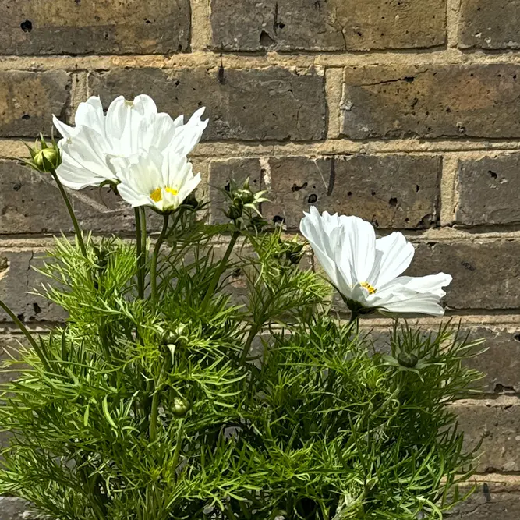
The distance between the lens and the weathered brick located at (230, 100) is 33.8in.
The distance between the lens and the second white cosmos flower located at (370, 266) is 23.8in.
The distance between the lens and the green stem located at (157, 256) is 21.7in.
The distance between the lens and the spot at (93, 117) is 22.5in.
